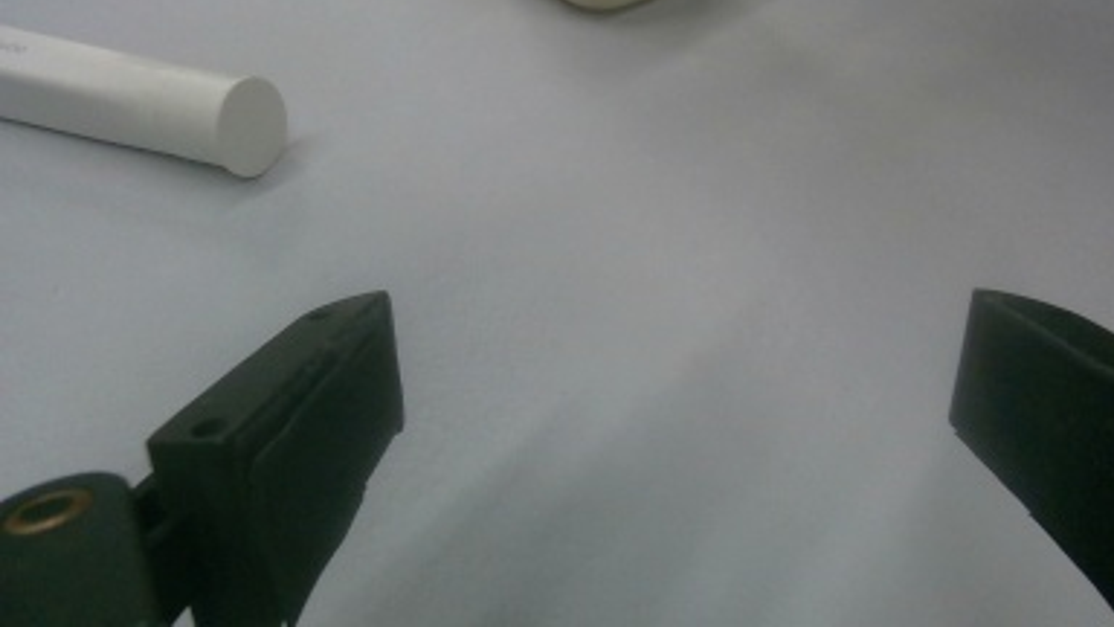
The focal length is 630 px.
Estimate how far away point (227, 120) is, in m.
0.157
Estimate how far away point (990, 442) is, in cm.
8.5
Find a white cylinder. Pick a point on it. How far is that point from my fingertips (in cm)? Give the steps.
Where the fingertips would meet: pixel (673, 315), depth: about 11.2 cm
White cylinder: pixel (140, 103), depth: about 15.8 cm
Ahead = object depth - fingertip depth = 15.8 - 11.2 = 4.6 cm
Right of the fingertips: about -13.1 cm
Down from the fingertips: about -5.1 cm
Distance = sqrt(ahead^2 + right^2 + down^2) = sqrt(4.6^2 + (-13.1)^2 + (-5.1)^2) = 14.8 cm
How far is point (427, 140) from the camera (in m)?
0.189
